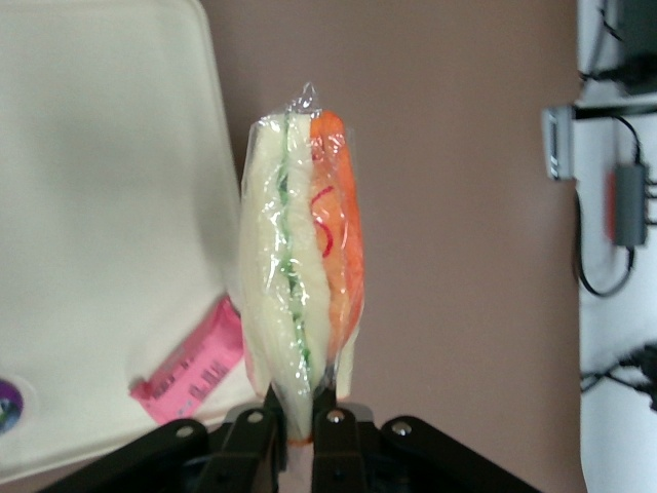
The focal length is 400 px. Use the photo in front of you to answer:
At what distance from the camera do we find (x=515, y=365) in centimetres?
46.4

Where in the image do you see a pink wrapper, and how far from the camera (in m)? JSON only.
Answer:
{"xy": [190, 375], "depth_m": 0.329}

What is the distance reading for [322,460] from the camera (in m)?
0.083

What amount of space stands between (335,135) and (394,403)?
34.0 cm

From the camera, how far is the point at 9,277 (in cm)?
31.9

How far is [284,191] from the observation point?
0.161 m

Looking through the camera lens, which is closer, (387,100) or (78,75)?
(78,75)

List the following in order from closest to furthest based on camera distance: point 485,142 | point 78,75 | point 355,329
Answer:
point 355,329, point 78,75, point 485,142

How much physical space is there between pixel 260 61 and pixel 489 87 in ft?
0.766

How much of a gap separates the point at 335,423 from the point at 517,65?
0.433 m

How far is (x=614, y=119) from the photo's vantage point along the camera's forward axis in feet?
1.479

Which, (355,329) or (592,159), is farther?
(592,159)

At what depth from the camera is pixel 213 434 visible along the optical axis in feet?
0.341

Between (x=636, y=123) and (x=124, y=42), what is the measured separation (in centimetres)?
54.3

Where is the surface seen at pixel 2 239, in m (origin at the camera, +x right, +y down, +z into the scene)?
(-0.265, -0.006, 0.315)

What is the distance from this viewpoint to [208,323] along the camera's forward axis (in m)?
0.343

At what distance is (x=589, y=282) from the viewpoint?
1.554 ft

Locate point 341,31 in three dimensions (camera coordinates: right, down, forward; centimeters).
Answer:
(0.8, -19.9, 36.3)
